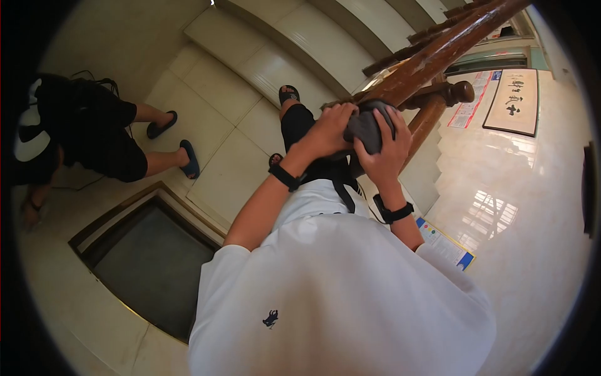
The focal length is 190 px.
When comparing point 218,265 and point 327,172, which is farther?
point 327,172

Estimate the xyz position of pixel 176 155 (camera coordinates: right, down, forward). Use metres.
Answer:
(-0.809, -0.218, 1.016)

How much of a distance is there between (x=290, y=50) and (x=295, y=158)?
0.889 meters

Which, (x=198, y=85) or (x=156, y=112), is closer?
(x=156, y=112)

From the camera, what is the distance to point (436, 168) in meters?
1.567

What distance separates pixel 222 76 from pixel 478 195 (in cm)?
228.5

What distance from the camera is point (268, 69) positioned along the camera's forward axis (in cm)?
98.1

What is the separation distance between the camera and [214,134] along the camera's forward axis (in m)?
1.171

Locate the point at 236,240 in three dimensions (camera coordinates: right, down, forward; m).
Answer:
(-0.127, 0.096, 0.340)

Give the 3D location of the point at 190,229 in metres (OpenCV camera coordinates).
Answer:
(-0.802, 0.280, 1.169)

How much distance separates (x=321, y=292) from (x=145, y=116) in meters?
1.434

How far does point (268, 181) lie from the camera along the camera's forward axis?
1.223ft

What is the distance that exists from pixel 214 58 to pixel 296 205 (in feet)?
4.159

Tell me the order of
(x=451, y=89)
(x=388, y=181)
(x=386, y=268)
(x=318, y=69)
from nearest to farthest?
(x=386, y=268)
(x=388, y=181)
(x=451, y=89)
(x=318, y=69)

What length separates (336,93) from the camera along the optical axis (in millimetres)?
933

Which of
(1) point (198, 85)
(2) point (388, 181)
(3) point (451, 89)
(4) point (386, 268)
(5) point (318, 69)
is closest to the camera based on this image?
(4) point (386, 268)

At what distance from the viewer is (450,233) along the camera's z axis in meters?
1.415

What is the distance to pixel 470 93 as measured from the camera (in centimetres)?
43.4

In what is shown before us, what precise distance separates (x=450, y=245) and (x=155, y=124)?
2384 mm

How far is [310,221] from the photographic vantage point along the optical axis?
0.388 meters

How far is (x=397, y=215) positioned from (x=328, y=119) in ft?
0.814

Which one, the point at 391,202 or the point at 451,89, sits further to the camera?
the point at 451,89

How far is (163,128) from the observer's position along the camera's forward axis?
105.6cm
